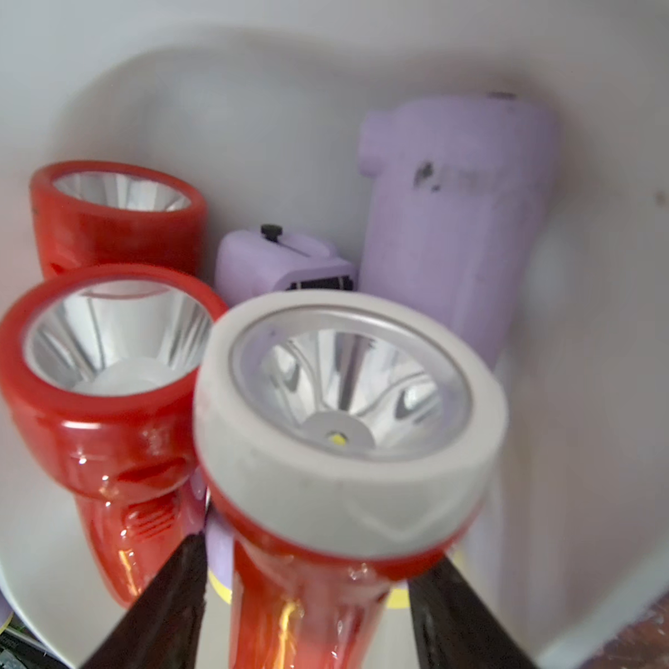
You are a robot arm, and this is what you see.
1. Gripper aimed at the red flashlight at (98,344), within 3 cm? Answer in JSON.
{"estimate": false}
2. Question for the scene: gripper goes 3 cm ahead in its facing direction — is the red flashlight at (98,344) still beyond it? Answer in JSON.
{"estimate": false}
